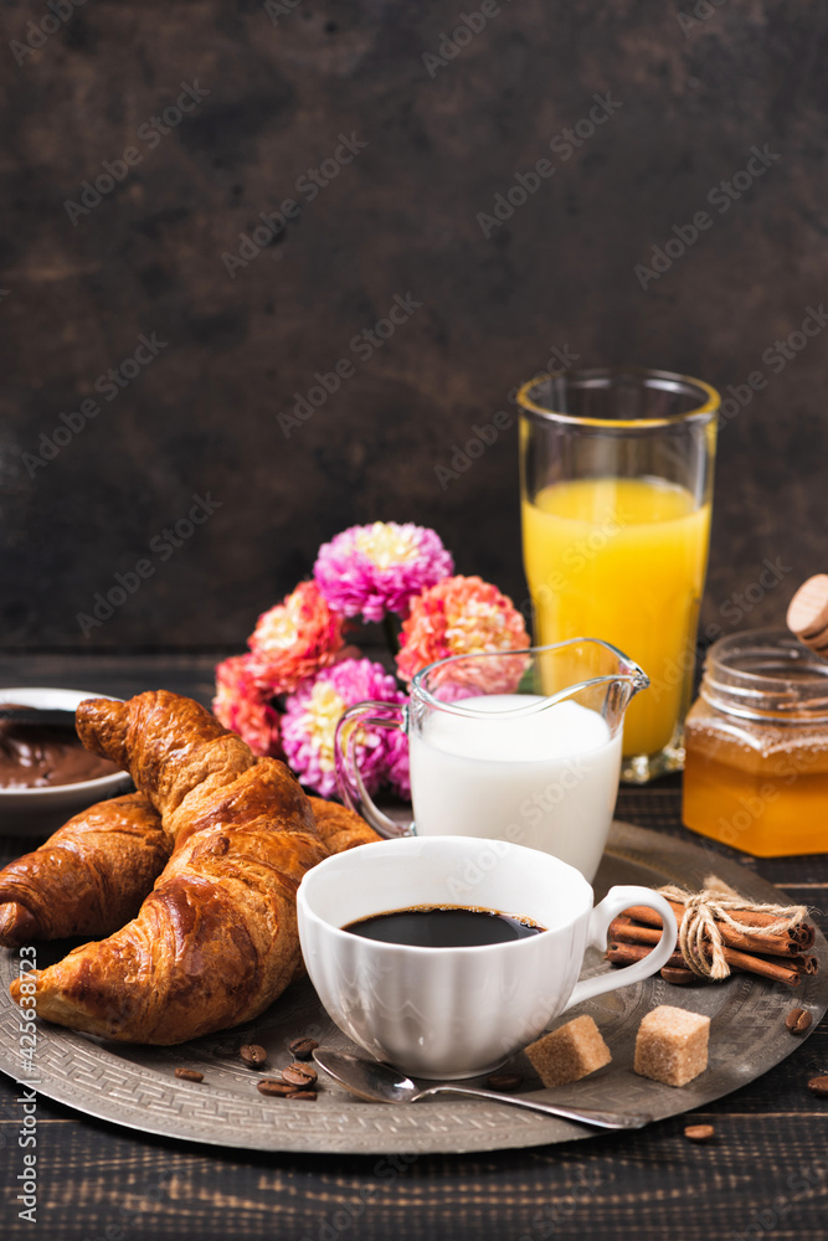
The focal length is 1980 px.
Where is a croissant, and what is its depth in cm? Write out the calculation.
Location: (200, 886)
Opposite edges: (165, 1043), (217, 722)
Apparent span = √((217 - 165)² + (1043 - 722)²) = 325 px
Real span ≈ 10.1 cm
Distance = focal length × real span / apparent span = 1980 × 10.1 / 325 = 61.5 cm
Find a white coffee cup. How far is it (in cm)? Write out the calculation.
Location: (461, 982)
Opposite edges: (304, 956), (673, 941)
Apparent span = √((673 - 304)² + (956 - 941)²) = 369 px
Real span ≈ 10.7 cm
Distance = focal length × real span / apparent span = 1980 × 10.7 / 369 = 57.4 cm
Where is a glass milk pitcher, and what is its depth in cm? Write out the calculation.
Location: (509, 747)
Opposite edges: (338, 772), (621, 730)
Apparent span = √((621 - 338)² + (772 - 730)²) = 286 px
Real span ≈ 10.1 cm
Distance = focal length × real span / apparent span = 1980 × 10.1 / 286 = 69.9 cm
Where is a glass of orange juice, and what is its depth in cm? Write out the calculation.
Location: (622, 531)
Opposite edges: (603, 371), (652, 777)
Apparent span = √((652 - 603)² + (777 - 371)²) = 409 px
Real span ≈ 16.9 cm
Distance = focal length × real span / apparent span = 1980 × 16.9 / 409 = 81.8 cm
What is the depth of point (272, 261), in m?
0.95
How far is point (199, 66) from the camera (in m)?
0.92
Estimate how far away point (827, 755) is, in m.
0.73
